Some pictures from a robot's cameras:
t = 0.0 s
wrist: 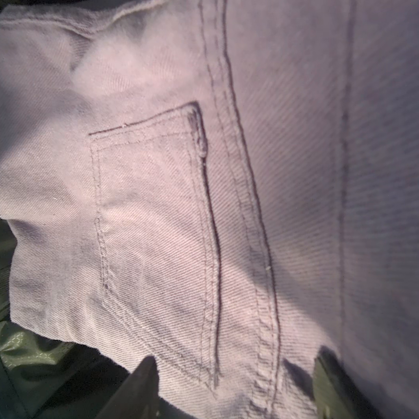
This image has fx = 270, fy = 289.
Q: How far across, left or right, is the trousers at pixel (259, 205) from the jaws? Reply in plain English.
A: The TCP must translate sideways to align with the trousers at pixel (259, 205), by 13 mm right.
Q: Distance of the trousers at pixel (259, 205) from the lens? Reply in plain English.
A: The scene depth at the trousers at pixel (259, 205) is 98 mm.
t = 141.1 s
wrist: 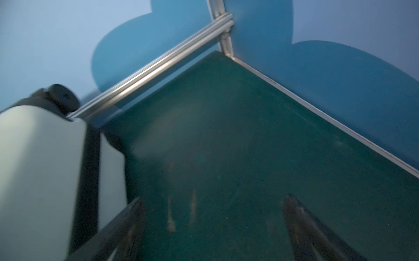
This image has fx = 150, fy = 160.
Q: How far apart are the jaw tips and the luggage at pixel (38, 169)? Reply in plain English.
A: The luggage at pixel (38, 169) sits 235 mm from the gripper's fingertips.
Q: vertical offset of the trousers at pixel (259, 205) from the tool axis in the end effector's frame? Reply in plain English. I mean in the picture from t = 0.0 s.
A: Measured in the wrist cam image, the trousers at pixel (259, 205)'s vertical distance from the end effector's aim line is 49 mm up.
